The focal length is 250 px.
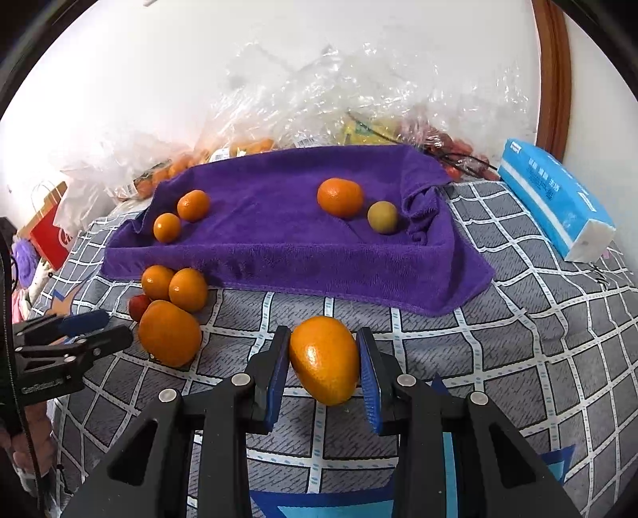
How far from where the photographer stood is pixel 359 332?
0.363ft

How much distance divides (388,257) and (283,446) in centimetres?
12.0

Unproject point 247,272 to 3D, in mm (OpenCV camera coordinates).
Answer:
(-53, 1, 166)

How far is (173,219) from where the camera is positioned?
0.750 feet

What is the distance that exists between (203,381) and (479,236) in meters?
0.25

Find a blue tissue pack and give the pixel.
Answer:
[554, 199]

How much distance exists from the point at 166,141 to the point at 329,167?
1.438ft

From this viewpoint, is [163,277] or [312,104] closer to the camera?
[163,277]

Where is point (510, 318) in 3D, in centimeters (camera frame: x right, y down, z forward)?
(12.0, 3.0, 12.2)

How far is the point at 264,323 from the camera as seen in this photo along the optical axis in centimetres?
15.7

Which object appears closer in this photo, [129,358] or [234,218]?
[129,358]

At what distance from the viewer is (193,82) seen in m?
0.34

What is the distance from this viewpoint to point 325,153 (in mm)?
291

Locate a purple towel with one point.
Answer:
(279, 239)

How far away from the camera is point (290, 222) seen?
22.9 cm

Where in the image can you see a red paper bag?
(50, 234)

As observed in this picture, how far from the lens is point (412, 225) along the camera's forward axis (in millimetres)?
182

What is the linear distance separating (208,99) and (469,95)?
1.652 ft

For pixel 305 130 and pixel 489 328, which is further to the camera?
pixel 305 130

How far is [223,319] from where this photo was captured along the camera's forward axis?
6.45 inches
